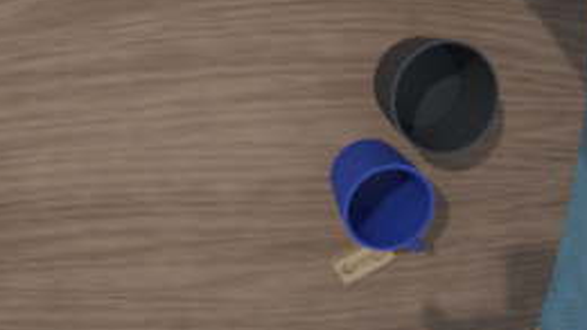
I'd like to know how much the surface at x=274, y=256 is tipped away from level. ~0°
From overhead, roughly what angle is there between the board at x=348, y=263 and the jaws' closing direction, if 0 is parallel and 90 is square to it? ~29°
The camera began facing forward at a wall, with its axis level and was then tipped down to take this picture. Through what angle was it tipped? ~69°
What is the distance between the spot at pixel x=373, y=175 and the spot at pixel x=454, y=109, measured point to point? ~10.1 centimetres
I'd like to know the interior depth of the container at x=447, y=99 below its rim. ~6.8 centimetres
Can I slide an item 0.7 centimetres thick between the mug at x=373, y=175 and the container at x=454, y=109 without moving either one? yes
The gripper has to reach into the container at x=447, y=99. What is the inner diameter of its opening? ~9.1 centimetres
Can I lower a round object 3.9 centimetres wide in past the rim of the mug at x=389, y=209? yes
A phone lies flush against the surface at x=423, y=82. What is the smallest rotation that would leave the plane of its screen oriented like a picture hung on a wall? ~90°
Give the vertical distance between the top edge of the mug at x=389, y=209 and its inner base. ~7.6 centimetres
